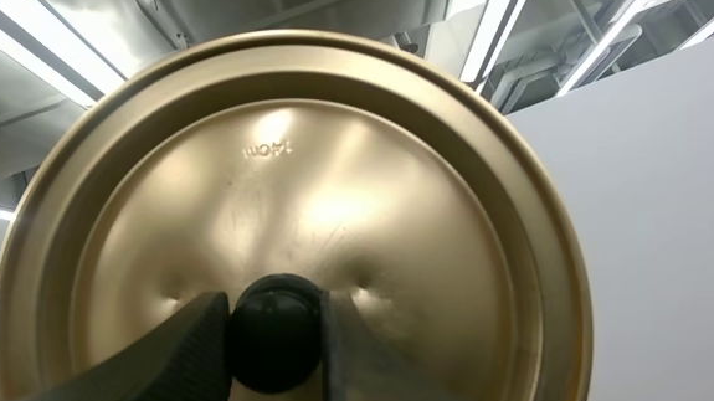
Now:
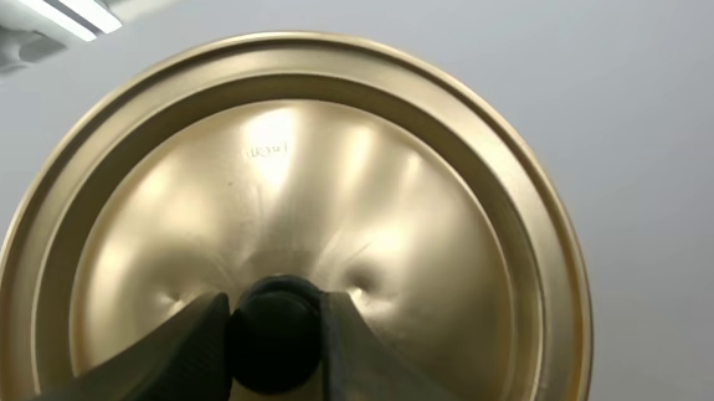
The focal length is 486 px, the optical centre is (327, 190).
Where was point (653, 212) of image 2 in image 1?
out of view
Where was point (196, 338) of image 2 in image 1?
on the gripper
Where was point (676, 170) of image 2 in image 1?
out of view
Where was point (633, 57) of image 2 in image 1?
out of view
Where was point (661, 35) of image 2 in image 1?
out of view
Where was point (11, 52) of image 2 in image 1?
hidden
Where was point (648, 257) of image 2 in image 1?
out of view
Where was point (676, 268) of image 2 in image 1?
out of view
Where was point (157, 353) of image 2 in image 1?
on the gripper
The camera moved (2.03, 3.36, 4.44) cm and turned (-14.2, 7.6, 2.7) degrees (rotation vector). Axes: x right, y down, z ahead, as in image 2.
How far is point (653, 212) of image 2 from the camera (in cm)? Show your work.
Match in image 1: out of view, so can't triangulate
Estimated depth ≈ 41.2 cm
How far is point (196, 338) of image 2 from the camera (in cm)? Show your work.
Match in image 1: it moves with the camera, so can't triangulate
Estimated depth ≈ 10.0 cm
